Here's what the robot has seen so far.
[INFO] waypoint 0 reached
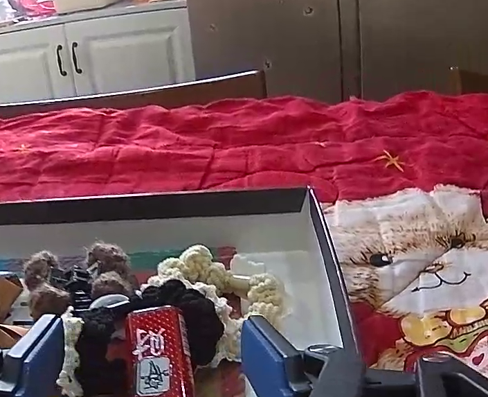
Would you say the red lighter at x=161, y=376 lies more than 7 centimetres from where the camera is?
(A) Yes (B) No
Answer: (A)
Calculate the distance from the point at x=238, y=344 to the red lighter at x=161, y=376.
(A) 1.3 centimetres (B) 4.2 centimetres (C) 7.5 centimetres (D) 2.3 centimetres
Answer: (B)
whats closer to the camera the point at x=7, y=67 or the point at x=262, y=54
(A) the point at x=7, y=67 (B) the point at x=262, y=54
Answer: (B)
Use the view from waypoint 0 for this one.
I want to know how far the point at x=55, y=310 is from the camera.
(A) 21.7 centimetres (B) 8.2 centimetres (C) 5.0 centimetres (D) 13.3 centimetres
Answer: (A)
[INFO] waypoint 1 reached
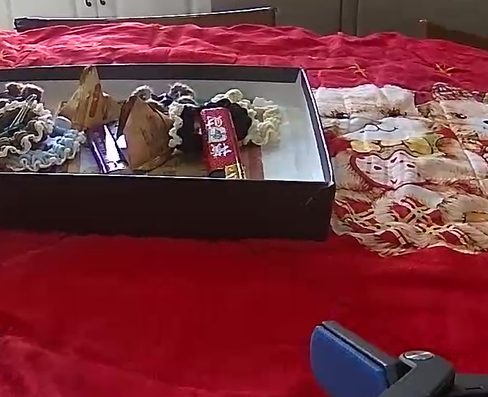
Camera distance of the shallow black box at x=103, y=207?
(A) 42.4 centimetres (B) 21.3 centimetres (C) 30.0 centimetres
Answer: (C)
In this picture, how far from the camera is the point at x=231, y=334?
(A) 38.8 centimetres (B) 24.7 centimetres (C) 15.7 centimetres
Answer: (B)
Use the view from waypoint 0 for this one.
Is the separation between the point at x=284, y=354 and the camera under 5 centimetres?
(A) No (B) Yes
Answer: (A)
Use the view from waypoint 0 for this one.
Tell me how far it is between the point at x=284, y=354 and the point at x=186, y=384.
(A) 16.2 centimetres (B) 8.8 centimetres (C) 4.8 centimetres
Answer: (B)
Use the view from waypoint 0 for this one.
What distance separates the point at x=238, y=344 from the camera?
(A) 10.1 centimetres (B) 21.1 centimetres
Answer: (B)
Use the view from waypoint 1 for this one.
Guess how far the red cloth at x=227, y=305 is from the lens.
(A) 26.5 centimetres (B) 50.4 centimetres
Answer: (A)
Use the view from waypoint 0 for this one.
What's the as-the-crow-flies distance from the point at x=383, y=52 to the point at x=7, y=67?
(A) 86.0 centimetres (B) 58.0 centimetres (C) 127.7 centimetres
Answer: (C)
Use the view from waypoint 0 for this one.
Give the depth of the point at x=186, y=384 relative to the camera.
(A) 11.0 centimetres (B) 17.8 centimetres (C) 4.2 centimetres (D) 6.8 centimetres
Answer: (B)
